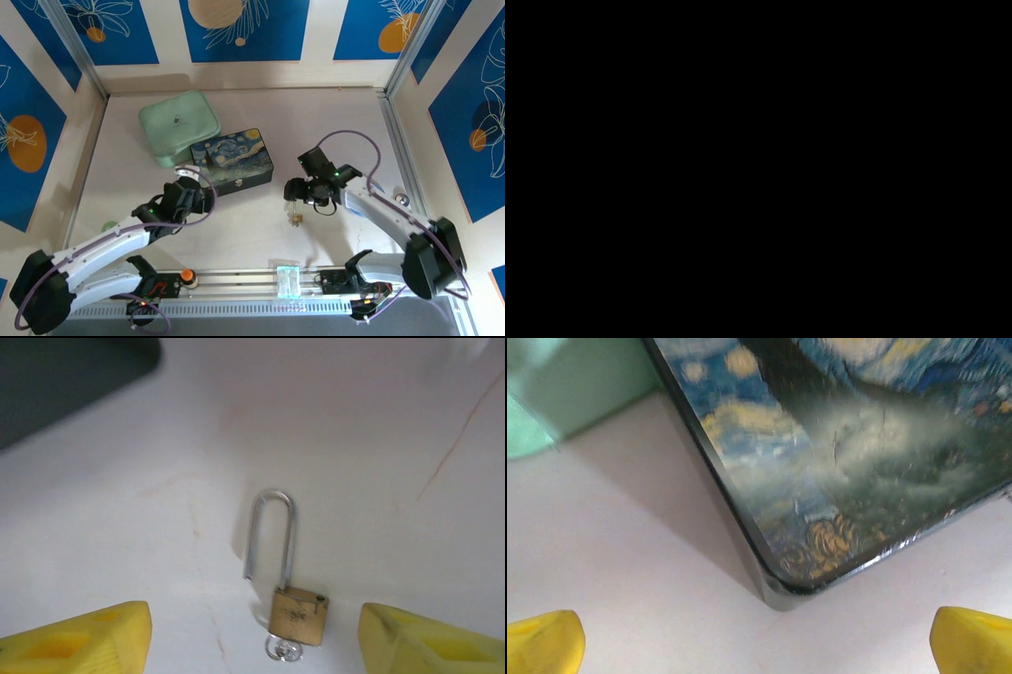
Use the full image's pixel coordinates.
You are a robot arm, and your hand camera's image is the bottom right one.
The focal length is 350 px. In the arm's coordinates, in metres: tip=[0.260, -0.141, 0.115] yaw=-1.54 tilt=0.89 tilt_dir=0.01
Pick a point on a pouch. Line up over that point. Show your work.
Pouch: pixel (537, 384)
Going straight down, the gripper lands at: (751, 643)
Error right in the image ≈ -0.113 m
Error up in the image ≈ 0.125 m
Image right, in the arm's axes = (cos(yaw), sin(yaw)) = (cos(-1.54), sin(-1.54)) = (0.031, -1.000)
Image up, in the arm's axes = (-sin(yaw), cos(yaw)) = (1.000, 0.031)
Move = error right × image right + error up × image up = -0.113 × (0.031, -1.000) + 0.125 × (1.000, 0.031) = (0.121, 0.117) m
Goal = tip + move = (0.260, -0.141) + (0.121, 0.117) = (0.381, -0.024) m
Length of the move = √(0.121² + 0.117²) = 0.168 m
Already lined up (within 0.02 m)? 0.168 ≥ 0.02, so no
